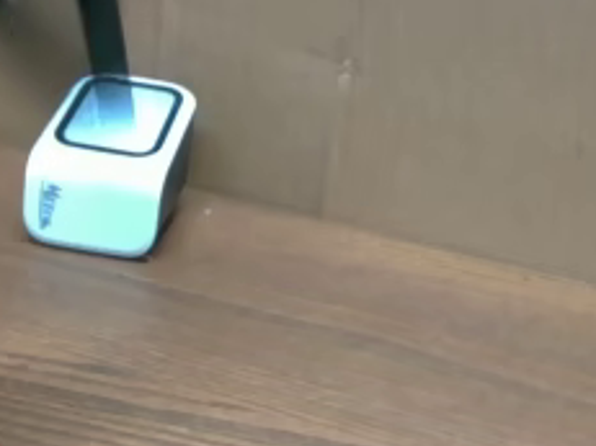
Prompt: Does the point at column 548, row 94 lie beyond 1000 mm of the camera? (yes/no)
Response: no

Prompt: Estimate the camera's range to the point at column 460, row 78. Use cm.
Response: 59.1 cm

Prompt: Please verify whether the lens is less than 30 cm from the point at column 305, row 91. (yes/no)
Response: no

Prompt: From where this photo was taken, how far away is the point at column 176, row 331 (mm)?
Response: 481 mm

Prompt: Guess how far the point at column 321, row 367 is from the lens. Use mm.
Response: 464 mm

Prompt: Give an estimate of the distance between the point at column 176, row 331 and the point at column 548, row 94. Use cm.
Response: 30.1 cm

